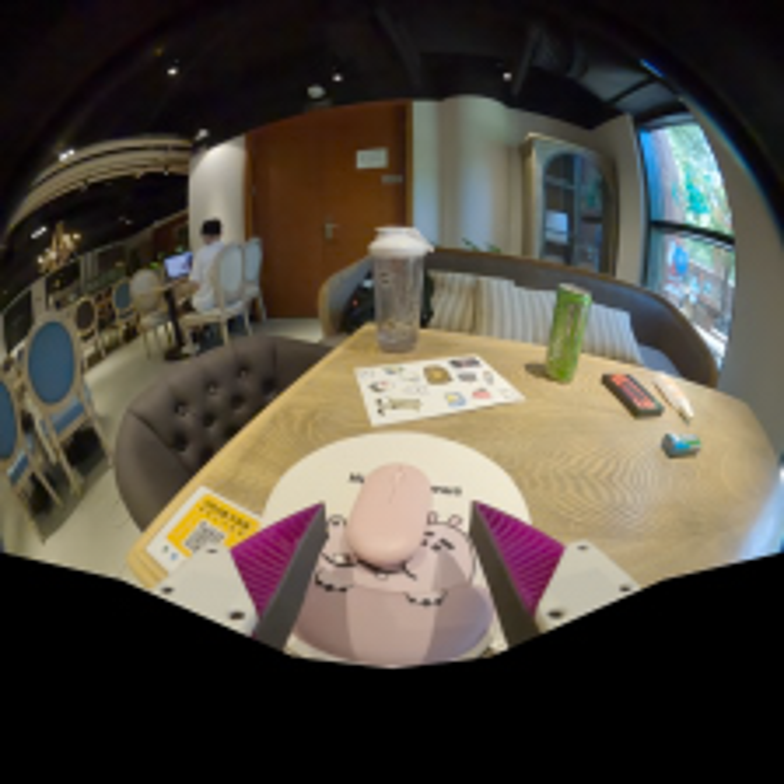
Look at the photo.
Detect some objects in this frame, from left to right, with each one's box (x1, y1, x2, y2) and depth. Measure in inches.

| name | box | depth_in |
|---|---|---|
| brown tufted chair | [116, 336, 329, 528] | 20.3 |
| yellow QR code card | [147, 486, 262, 570] | 8.9 |
| blue upholstered chair | [182, 245, 252, 346] | 85.9 |
| blue upholstered chair | [242, 238, 266, 322] | 104.5 |
| round mouse pad | [262, 430, 532, 662] | 11.0 |
| pink computer mouse | [346, 462, 430, 570] | 8.2 |
| white sticker sheet | [354, 357, 525, 427] | 16.5 |
| clear plastic bottle | [368, 228, 434, 354] | 17.3 |
| striped cushion | [430, 273, 476, 332] | 53.3 |
| striped cushion | [472, 276, 644, 364] | 45.3 |
| green can | [546, 284, 592, 382] | 15.1 |

